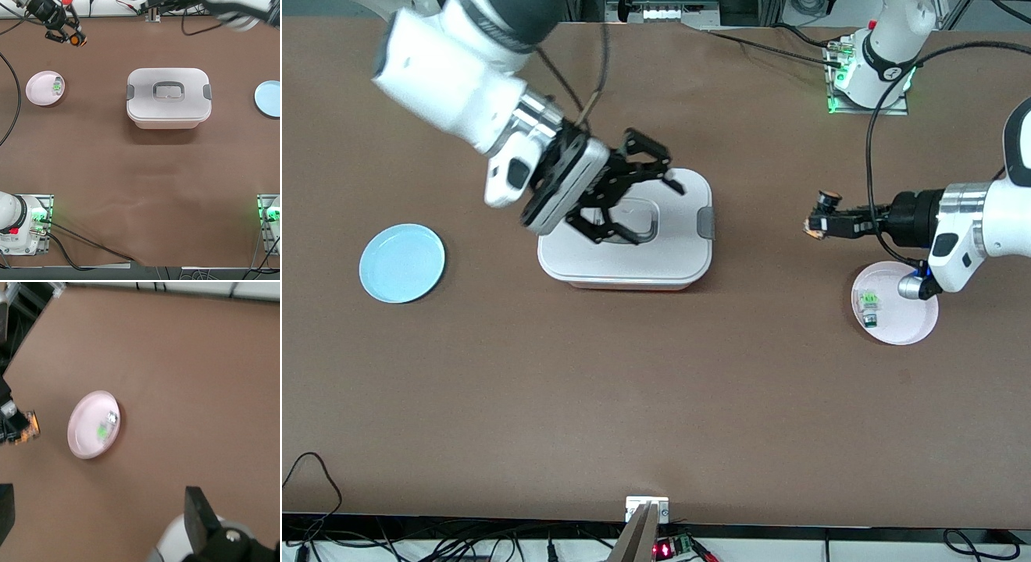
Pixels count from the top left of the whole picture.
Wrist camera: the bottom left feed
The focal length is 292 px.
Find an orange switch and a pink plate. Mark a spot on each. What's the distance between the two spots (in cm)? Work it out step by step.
Orange switch: at (32, 423), depth ≈ 47.3 cm
Pink plate: at (85, 435), depth ≈ 78.1 cm
Difference across the image ≈ 8.6 cm
Depth difference = 78.1 - 47.3 = 30.8 cm
Total distance = √(difference across the image² + depth difference²) = √(8.6² + 30.8²) = 32.0 cm
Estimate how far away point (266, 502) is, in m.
0.48
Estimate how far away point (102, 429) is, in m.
0.75
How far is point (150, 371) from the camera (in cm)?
75.4
